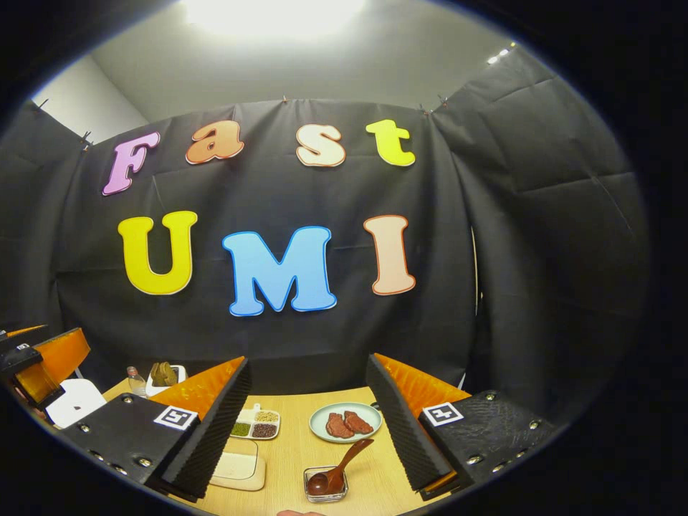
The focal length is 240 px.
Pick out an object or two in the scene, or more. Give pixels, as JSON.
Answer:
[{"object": "small clear square dish", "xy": [313, 492]}, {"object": "pale wood-grain table", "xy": [291, 444]}]

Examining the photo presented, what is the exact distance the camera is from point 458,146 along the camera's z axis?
0.89m

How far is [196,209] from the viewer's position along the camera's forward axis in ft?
2.18

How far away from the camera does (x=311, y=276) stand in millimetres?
744

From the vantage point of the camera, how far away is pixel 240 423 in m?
0.46

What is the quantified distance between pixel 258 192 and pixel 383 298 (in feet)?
1.99

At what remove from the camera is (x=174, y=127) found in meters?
0.62

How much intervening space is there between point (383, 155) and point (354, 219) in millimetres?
365

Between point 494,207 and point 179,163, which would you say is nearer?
point 179,163

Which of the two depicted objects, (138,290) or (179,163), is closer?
(138,290)

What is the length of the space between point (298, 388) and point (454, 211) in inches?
39.39

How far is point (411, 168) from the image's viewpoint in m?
0.88

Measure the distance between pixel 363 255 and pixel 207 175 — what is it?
664 millimetres

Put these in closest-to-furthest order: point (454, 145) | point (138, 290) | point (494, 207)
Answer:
1. point (138, 290)
2. point (494, 207)
3. point (454, 145)

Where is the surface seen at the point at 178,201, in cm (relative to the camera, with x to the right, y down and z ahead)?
(-58.4, -23.9, 64.4)

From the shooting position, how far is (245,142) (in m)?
0.73

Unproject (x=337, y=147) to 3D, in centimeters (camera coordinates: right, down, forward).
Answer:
(-0.8, -49.9, 82.3)

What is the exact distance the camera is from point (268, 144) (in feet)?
2.47
